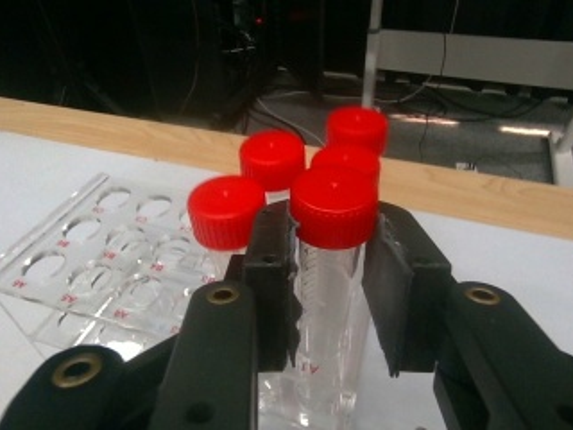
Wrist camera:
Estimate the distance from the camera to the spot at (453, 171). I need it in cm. It's 36.2 centimeters away.
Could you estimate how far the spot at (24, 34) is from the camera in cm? Maybe 131.0 centimeters.
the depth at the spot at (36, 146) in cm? Somewhere near 38.8 centimeters.
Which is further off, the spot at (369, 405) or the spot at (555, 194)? The spot at (555, 194) is farther.
